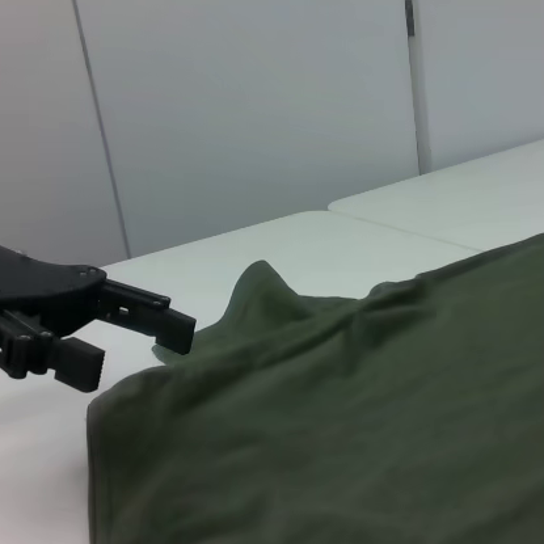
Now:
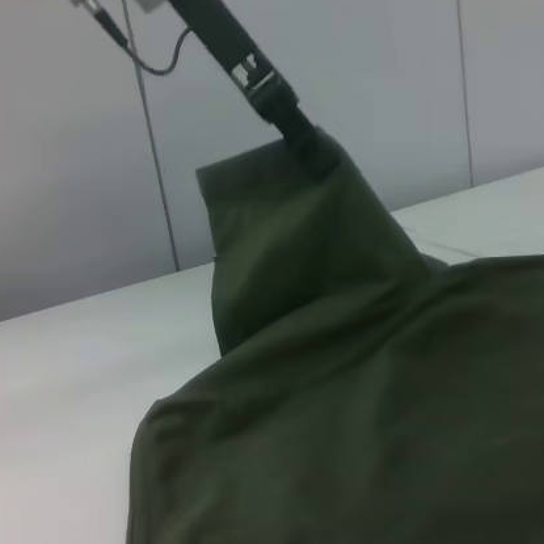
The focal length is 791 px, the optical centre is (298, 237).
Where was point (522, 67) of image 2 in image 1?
[473, 56]
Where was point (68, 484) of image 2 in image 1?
[31, 458]
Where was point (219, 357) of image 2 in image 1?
hidden
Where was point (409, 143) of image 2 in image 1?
[365, 130]
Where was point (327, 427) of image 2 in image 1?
[285, 399]
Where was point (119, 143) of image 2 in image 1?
[77, 129]
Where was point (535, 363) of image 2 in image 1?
[484, 335]
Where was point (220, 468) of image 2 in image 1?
[182, 439]
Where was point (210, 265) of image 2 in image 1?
hidden
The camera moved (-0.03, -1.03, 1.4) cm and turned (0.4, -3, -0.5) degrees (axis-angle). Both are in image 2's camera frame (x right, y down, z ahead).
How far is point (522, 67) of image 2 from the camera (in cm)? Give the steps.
In image 1: (473, 56)
Lens distortion: small
Corrected for the turn = (473, 56) rotated by (-0.4, 3, 0.5) degrees = (518, 61)
Parallax in y = 61 - 67 = -6 px, too small to triangulate
Depth by eye: about 100.6 cm
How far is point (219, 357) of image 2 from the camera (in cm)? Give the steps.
In image 1: hidden, so can't triangulate
Depth by eye: about 59.6 cm
